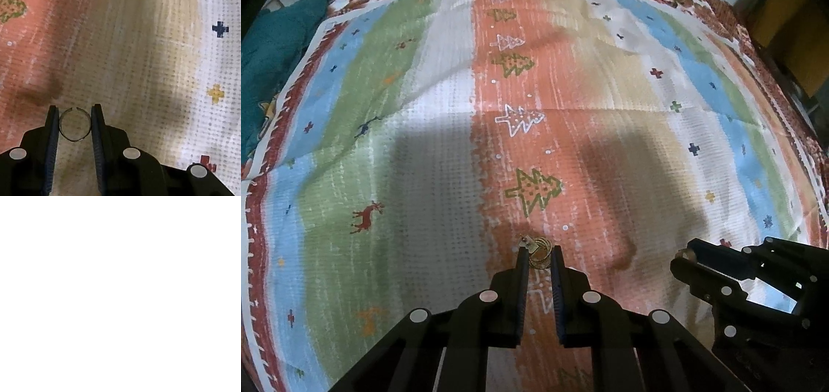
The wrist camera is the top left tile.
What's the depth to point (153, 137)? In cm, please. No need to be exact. roughly 16 cm
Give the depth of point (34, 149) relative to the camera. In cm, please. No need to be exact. roughly 8 cm
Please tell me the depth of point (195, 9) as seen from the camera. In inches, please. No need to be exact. roughly 7 in
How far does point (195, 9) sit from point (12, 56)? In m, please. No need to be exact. roughly 0.16 m
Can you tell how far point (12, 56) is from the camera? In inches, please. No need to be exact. roughly 6 in
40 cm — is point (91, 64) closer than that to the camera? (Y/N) Y
